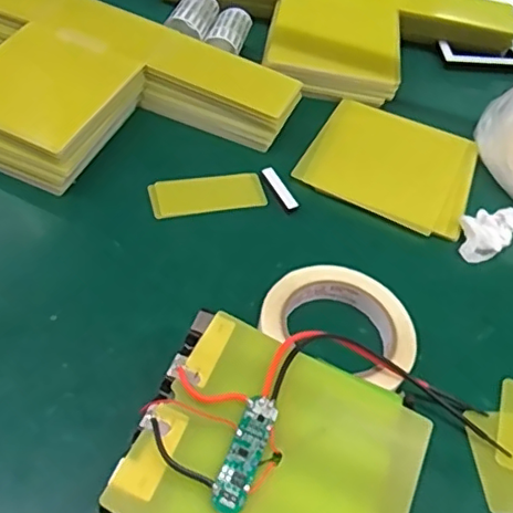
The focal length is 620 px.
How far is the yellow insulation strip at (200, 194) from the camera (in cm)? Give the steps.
Edge pixels: (150, 202), (263, 188)
Physical size ~ 10.5 cm
Size in pixels = sqrt((263 - 150)**2 + (202 - 188)**2) = 114 px
Distance from the camera = focal length * physical size / size in pixels = 620 * 10.5 / 114 = 57.1 cm
